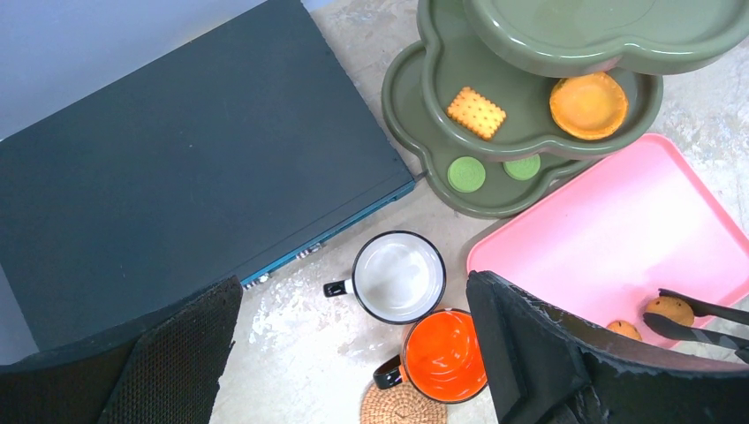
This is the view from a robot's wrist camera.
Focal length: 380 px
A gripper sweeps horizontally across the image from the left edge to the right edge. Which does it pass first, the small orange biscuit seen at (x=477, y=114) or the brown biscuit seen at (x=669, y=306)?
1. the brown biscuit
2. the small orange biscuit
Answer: 2
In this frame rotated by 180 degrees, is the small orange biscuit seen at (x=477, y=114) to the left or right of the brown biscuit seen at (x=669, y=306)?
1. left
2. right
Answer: 2
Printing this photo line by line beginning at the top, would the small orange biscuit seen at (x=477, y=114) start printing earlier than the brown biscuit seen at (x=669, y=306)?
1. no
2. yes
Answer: 2
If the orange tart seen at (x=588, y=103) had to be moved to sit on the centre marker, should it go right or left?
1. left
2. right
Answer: 1
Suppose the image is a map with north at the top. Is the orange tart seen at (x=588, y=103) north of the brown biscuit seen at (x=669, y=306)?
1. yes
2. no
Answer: 1
